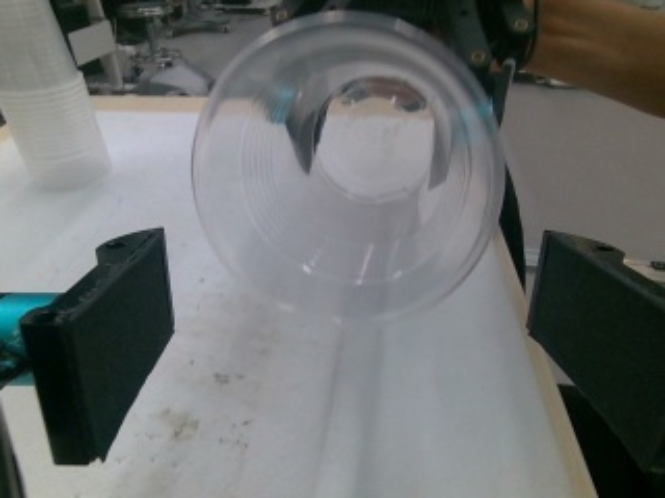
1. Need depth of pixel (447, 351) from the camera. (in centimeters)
25.6 cm
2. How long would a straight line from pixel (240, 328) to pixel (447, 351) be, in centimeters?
12.0 cm
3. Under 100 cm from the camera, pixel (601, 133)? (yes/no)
No
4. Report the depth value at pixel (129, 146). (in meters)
0.477 m
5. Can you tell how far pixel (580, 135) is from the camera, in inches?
90.0 in
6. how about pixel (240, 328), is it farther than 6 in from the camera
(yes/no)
Yes
